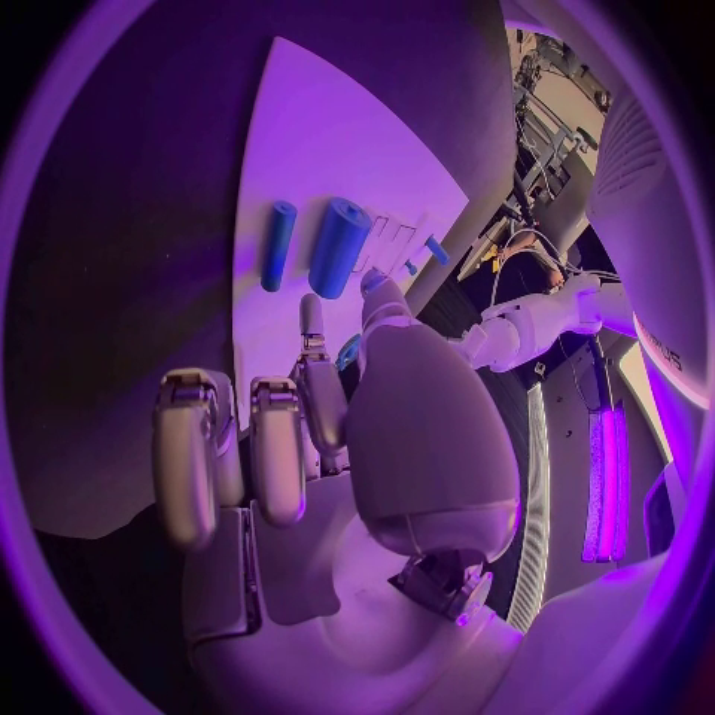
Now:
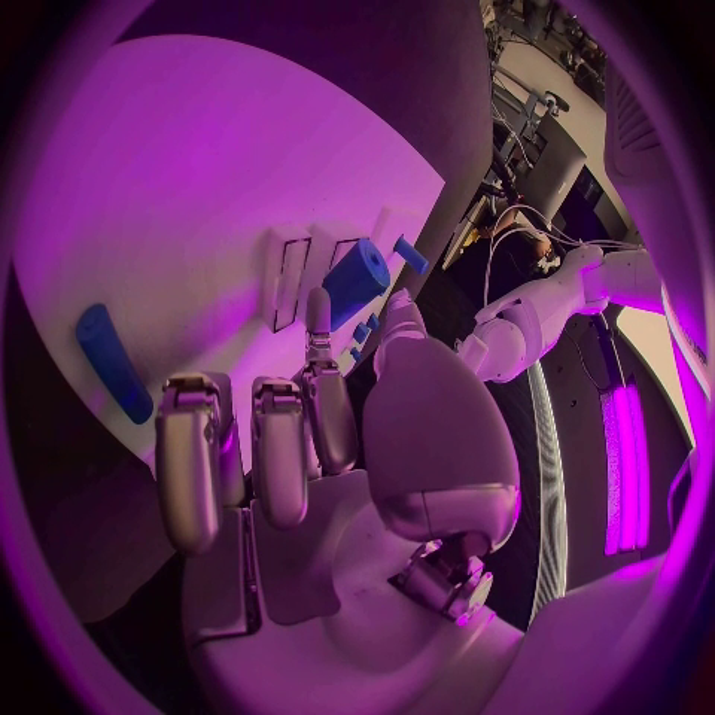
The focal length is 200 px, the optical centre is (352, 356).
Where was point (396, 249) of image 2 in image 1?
[427, 244]
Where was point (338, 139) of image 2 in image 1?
[409, 165]
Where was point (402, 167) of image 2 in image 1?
[440, 186]
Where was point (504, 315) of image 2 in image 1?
[505, 316]
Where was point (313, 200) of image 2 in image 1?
[389, 197]
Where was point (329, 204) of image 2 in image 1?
[396, 202]
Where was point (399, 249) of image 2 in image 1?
[430, 244]
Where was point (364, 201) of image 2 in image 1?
[413, 205]
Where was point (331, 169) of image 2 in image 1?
[402, 181]
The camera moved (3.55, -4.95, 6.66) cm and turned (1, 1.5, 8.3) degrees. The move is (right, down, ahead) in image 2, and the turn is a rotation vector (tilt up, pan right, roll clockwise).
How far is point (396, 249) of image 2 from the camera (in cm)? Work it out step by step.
Match in image 1: (427, 244)
Lens distortion: too large to triangulate
Estimated depth ≈ 22.1 cm
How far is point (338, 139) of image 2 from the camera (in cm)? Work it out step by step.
Match in image 1: (409, 165)
Lens distortion: too large to triangulate
Estimated depth ≈ 8.4 cm
